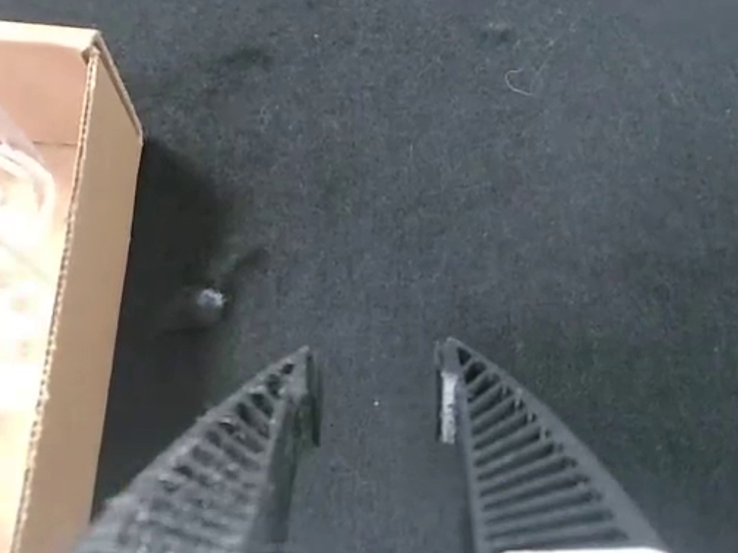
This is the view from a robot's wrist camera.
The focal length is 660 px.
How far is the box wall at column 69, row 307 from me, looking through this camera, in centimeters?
15.3
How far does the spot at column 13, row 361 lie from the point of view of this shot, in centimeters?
19.0
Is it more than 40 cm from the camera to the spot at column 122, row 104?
no
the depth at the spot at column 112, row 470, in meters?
0.182
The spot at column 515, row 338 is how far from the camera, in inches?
7.8
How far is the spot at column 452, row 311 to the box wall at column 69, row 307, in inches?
4.1
